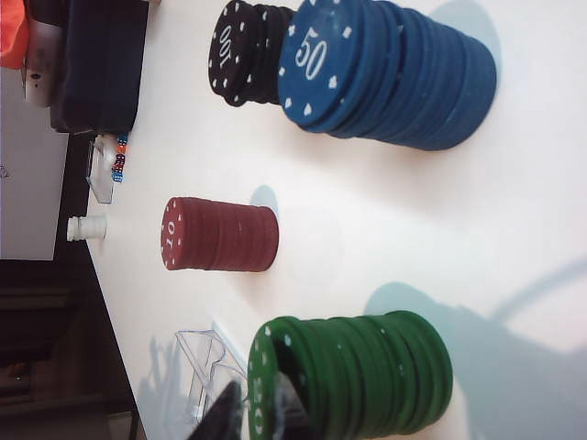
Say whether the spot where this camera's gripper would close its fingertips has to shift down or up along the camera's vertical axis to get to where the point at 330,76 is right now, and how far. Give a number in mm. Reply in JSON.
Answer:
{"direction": "up", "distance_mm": 74}

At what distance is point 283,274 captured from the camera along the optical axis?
0.23 metres

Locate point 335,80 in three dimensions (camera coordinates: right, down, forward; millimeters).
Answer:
(9, -36, 107)

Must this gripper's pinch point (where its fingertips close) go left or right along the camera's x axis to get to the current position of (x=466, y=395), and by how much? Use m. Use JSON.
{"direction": "right", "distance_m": 0.061}

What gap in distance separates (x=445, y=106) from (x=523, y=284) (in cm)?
5.5

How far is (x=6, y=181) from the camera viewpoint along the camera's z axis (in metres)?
2.14

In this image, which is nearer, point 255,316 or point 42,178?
point 255,316

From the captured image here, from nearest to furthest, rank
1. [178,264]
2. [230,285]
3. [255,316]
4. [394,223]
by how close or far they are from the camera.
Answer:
[394,223], [178,264], [255,316], [230,285]

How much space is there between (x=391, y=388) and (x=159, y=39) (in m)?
0.49

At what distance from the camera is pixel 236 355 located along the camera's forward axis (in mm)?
265

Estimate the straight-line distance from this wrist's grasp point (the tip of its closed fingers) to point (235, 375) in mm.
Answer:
182

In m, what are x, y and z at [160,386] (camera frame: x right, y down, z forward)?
(-0.130, 0.158, 0.394)

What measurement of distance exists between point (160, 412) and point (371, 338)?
1.085ft

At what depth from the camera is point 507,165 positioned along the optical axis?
4.87 inches

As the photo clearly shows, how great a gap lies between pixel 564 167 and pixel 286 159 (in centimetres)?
14.4

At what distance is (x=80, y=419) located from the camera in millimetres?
2887

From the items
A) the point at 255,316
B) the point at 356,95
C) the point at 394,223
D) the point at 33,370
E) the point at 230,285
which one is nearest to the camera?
the point at 356,95

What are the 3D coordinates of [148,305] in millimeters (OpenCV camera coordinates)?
(-163, 94, 453)

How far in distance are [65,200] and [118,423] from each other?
5.693 ft

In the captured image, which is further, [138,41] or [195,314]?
[138,41]

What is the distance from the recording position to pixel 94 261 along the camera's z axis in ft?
2.60

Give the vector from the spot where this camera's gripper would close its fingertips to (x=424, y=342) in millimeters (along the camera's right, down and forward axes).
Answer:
(49, 3, 39)

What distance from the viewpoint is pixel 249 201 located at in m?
0.27

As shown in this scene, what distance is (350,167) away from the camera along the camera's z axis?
0.18m

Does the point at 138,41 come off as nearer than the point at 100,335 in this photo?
Yes

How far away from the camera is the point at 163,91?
18.09 inches

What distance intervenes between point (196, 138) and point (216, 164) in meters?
0.06
